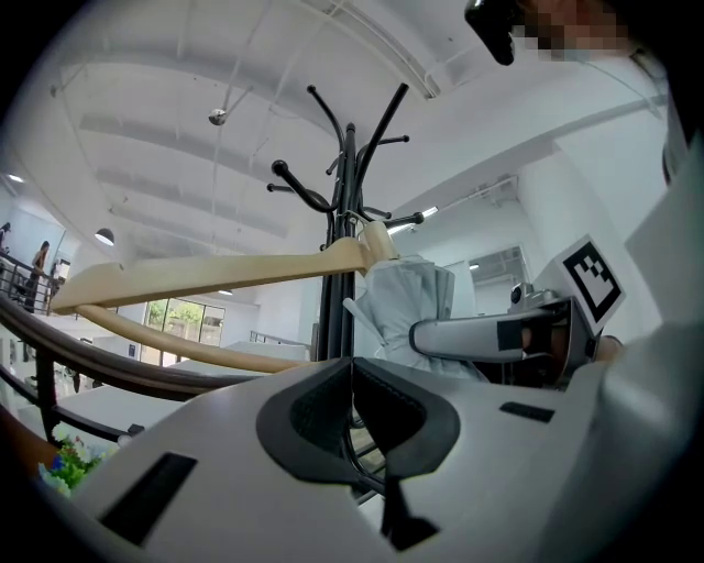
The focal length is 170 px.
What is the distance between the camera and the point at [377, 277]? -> Close to 146mm.
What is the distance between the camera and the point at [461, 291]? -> Close to 2479mm.
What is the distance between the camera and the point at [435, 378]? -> Close to 72mm.
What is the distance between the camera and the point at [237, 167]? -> Close to 2250mm.
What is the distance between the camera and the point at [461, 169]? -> Close to 953mm.
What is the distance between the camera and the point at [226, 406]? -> Close to 46mm.
